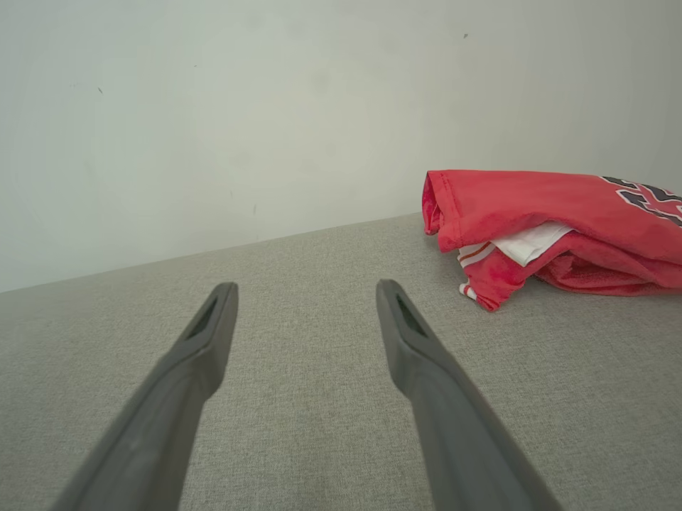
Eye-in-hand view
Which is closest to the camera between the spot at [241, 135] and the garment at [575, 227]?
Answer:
It looks like the garment at [575, 227] is nearer.
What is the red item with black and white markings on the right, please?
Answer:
A folded piece of clothing
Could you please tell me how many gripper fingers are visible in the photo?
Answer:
There are two gripper fingers visible.
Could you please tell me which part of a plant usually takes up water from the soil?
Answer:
The roots usually take up water from the soil.
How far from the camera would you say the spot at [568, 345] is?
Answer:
It's about 243 mm away.
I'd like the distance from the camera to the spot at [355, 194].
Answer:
I'd say 654 mm.
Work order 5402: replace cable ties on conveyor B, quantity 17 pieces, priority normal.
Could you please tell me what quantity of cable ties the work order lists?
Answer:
The work order lists 17 pieces.
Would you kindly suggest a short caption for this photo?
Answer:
Red clothing on a grey surface
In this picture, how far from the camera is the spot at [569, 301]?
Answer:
281 mm or so.
